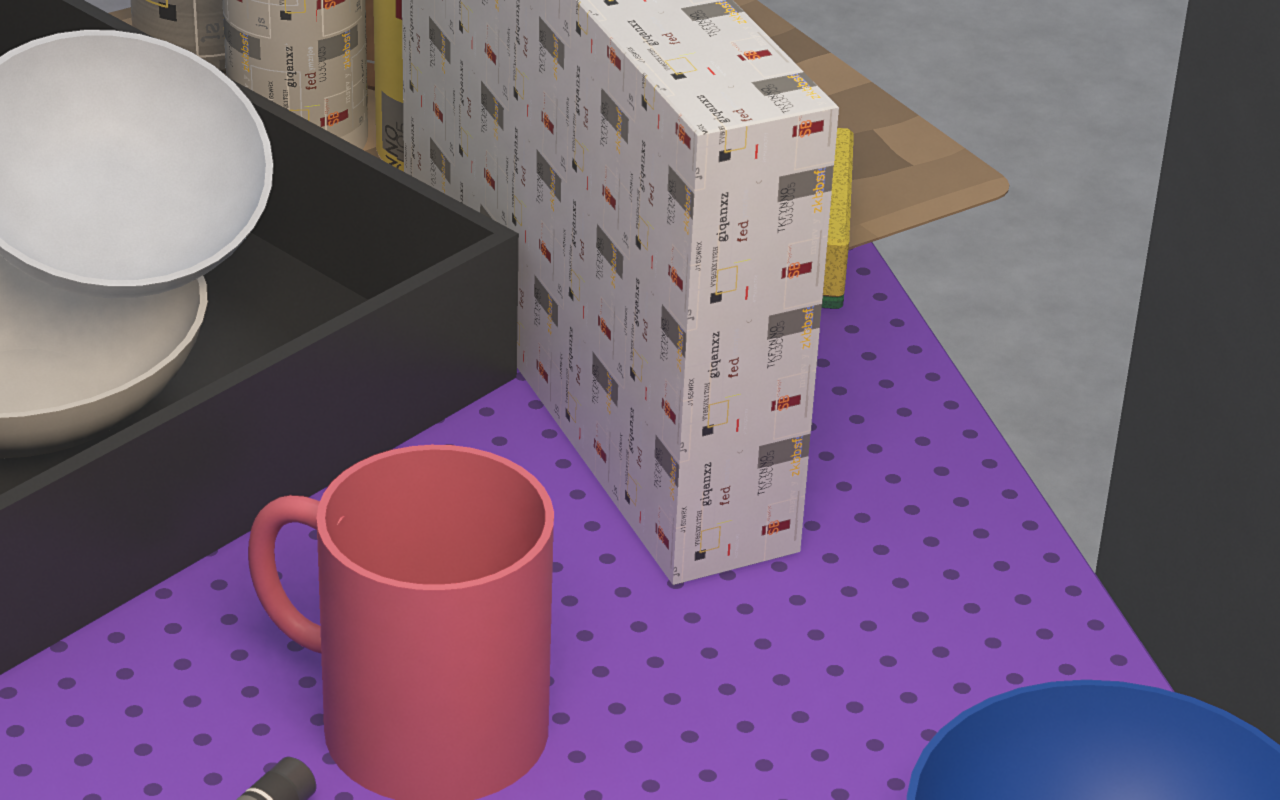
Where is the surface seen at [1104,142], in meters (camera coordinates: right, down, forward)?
(0.525, -0.291, 3.305)

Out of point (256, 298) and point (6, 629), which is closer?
point (6, 629)

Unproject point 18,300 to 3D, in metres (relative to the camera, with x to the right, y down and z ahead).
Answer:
(-0.275, -0.044, 1.292)

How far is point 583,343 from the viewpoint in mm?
1208

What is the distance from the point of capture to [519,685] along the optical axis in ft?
3.455

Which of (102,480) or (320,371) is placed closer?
(102,480)

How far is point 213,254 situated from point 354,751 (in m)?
0.271

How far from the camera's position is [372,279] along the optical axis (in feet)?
4.327

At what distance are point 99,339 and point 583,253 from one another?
0.237 metres

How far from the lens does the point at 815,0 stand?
11.676 feet

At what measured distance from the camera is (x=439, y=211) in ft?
4.146

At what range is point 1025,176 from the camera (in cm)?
323.8

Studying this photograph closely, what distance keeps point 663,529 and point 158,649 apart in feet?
0.670

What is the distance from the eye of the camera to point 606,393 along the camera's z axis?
119.5 centimetres

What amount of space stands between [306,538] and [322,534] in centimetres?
16.2

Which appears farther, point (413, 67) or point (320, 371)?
point (413, 67)

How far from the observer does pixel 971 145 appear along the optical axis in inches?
129.47
